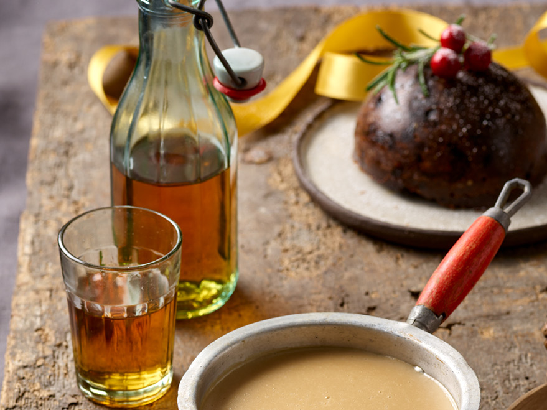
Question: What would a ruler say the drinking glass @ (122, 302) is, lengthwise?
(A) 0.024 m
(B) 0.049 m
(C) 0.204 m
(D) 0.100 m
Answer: (D)

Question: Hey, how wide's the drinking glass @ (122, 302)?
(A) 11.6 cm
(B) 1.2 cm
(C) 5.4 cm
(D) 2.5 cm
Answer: (C)

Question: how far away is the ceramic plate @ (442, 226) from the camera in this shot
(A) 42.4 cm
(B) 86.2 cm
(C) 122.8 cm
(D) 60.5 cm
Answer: (B)

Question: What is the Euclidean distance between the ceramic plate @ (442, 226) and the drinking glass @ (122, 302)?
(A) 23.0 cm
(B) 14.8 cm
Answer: (A)

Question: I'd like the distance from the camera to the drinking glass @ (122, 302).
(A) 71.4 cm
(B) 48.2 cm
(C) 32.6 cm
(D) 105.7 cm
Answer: (A)

